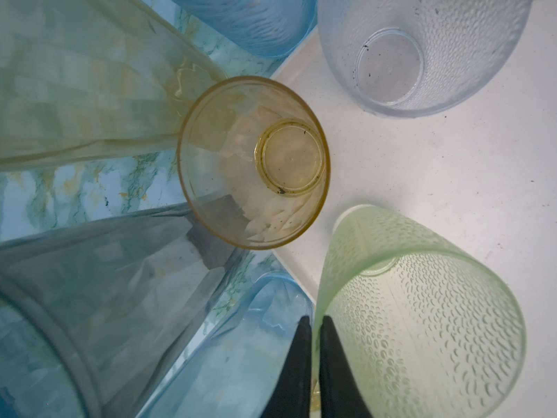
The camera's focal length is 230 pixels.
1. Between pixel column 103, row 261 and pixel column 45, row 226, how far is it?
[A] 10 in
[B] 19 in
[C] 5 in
A
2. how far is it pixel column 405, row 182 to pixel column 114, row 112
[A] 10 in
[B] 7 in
B
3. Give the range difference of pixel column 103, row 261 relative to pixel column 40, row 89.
1 in
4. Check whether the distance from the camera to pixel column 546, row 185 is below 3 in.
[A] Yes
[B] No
B
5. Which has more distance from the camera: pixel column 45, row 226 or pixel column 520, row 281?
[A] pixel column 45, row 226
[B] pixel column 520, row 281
A
